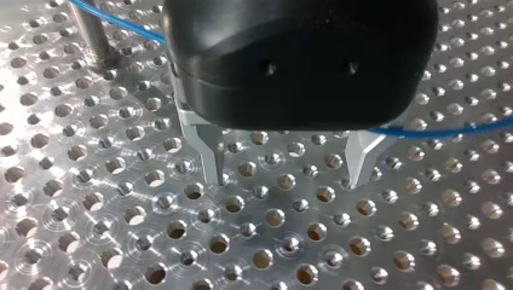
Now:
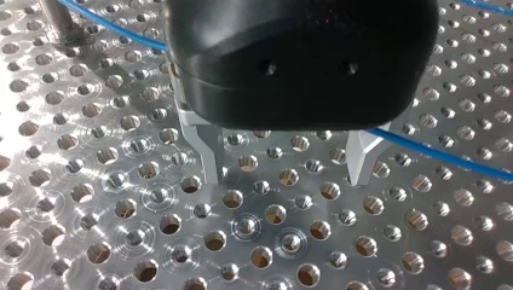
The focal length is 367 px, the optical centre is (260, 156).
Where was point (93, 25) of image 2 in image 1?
[128, 48]
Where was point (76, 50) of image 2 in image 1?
[114, 72]
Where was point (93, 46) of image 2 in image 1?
[129, 68]
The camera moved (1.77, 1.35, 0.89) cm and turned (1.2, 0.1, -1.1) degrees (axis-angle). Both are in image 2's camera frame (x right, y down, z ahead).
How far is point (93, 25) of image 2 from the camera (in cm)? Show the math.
Same point in image 1: (128, 48)
Lens distortion: small
Without the rotation = (128, 48) rotated by (-1.2, -0.1, 1.1) degrees = (130, 54)
Disparity in x = 130 - 93 = 37 px
Pixels from centre = 130 - 260 = -130 px
Depth = (focal length × move right - pixels from centre × move ahead) / disparity = (367 × 1.77 - (-130) × 0.89) / 37 = (649.59 - (-115.7)) / 37 = 765.29 / 37 = 20.7 cm
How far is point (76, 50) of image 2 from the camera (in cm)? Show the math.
Same point in image 1: (114, 72)
Lens distortion: small
Without the rotation = (114, 72) rotated by (-1.2, -0.1, 1.1) degrees = (115, 77)
Disparity in x = 115 - 76 = 39 px
Pixels from centre = 115 - 260 = -145 px
Depth = (focal length × move right - pixels from centre × move ahead) / disparity = (367 × 1.77 - (-145) × 0.89) / 39 = (649.59 - (-129.05)) / 39 = 778.64 / 39 = 20.0 cm
